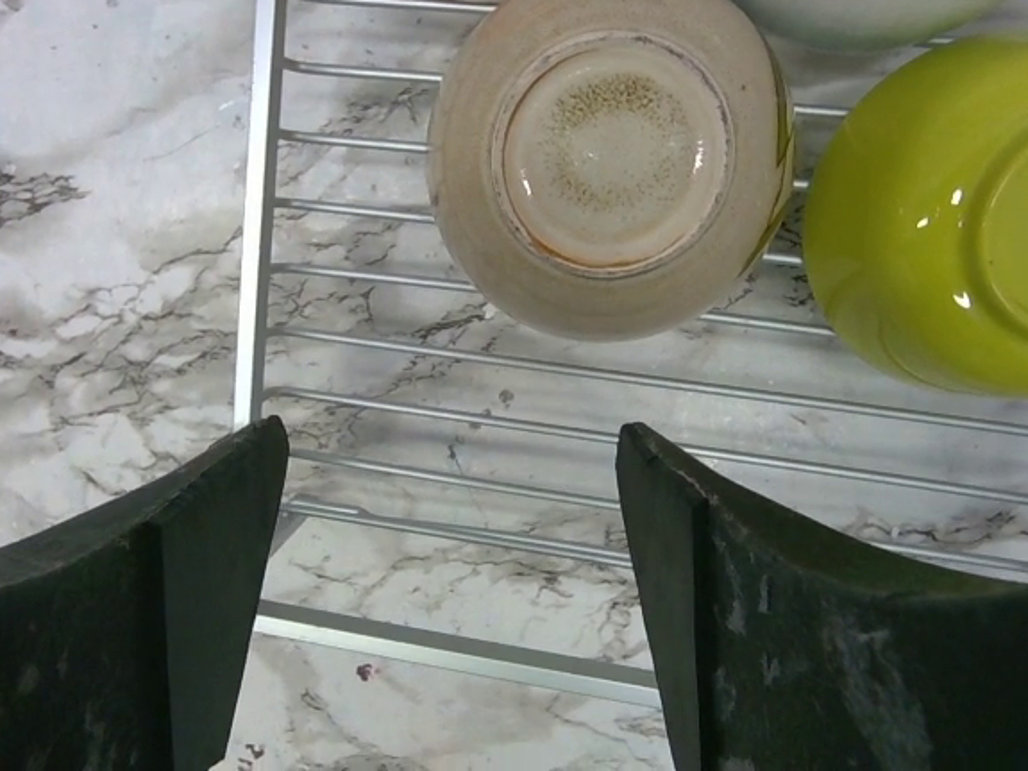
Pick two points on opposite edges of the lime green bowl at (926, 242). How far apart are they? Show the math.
Actual span: about 9.6 cm
Edge pixels: (922, 56), (922, 383)
Span in pixels = 383 - 56 = 327 px
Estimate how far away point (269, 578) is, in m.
0.334
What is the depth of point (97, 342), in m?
0.322
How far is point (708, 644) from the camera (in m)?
0.090
